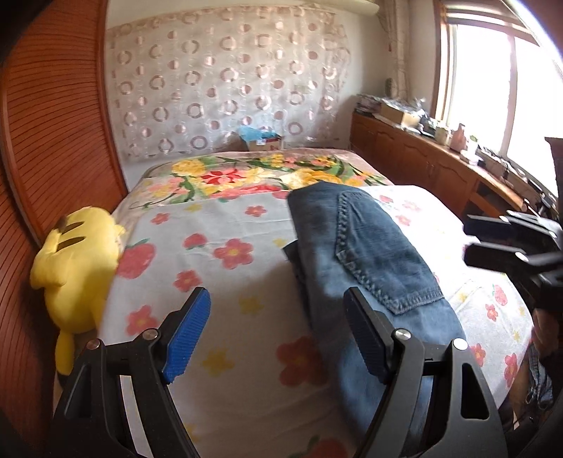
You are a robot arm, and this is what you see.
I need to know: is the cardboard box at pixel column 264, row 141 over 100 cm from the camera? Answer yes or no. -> yes
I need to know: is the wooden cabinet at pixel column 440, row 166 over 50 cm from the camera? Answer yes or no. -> yes
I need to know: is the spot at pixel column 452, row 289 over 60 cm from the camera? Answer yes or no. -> no
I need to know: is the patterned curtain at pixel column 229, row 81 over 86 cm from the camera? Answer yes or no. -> yes
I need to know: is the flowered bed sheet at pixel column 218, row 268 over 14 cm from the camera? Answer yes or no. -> yes
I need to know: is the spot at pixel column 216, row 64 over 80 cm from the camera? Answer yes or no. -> yes
